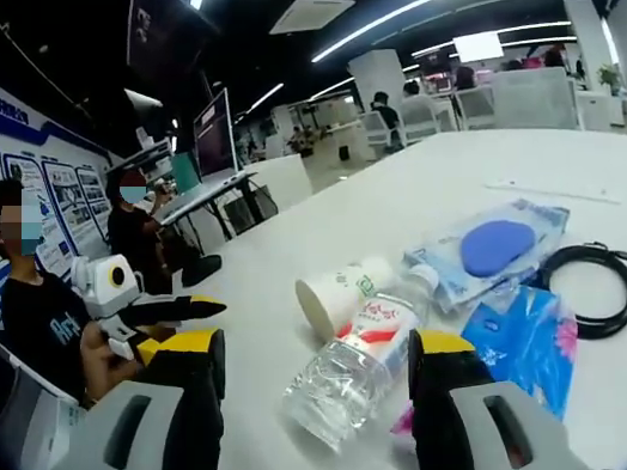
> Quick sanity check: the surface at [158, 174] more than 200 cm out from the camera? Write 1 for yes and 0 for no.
1
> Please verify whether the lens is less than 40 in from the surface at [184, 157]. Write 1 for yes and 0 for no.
0
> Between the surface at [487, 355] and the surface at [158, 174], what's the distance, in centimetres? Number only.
480.5
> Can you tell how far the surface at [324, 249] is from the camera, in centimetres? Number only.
43.4
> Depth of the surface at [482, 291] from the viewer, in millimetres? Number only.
197
